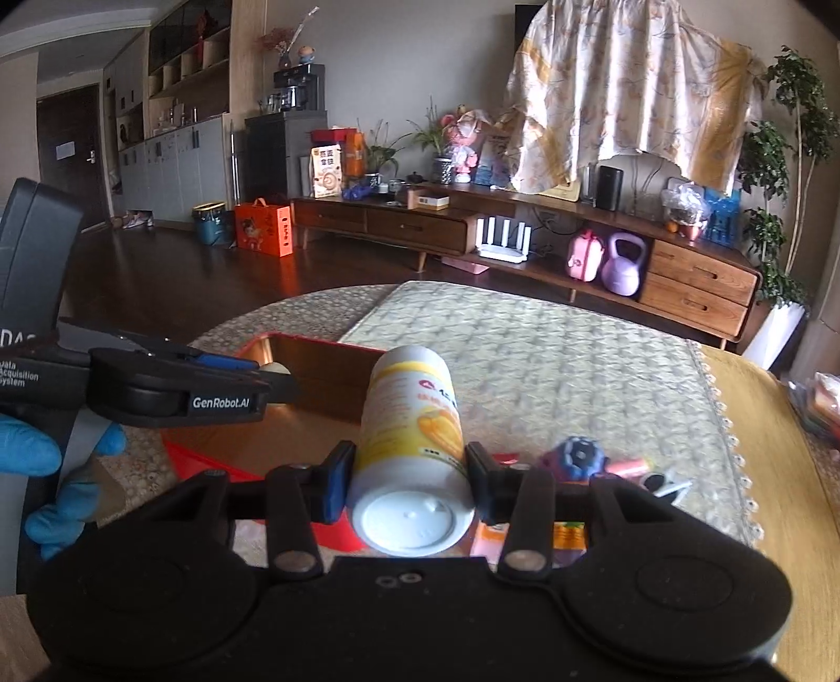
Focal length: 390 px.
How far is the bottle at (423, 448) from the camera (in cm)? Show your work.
Actual size ≈ 3.6 cm
Endpoints: (354, 459), (465, 443)
Apparent size = √((465 - 354)² + (459 - 443)²) = 112 px
Depth = focal length × actual size / apparent size = 390 × 3.6 / 112 = 12.5 cm
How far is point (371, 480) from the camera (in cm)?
10.8
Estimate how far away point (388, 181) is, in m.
2.141
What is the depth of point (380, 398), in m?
0.143
